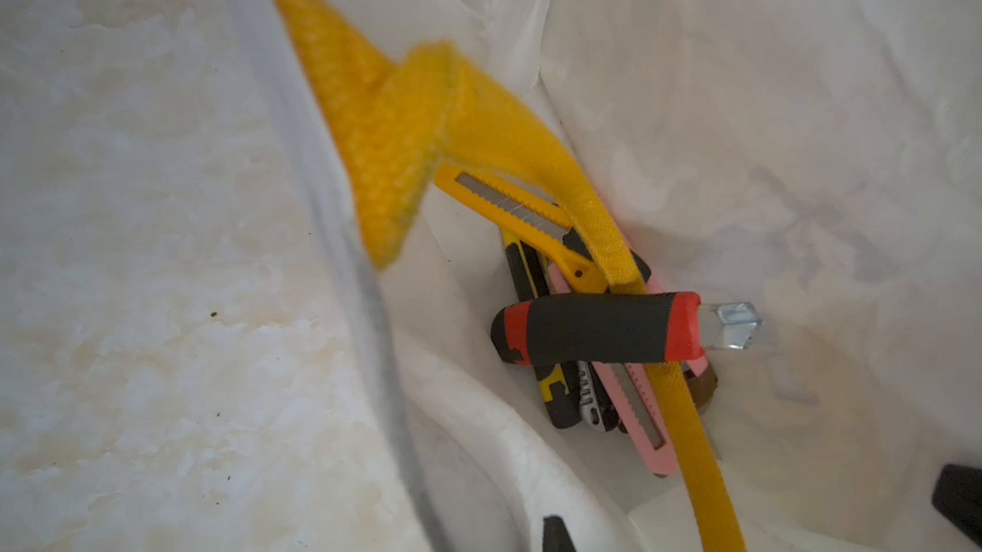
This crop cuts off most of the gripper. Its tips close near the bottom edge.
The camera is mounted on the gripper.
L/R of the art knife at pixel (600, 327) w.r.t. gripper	Right.
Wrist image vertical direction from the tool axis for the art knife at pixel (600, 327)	Up.
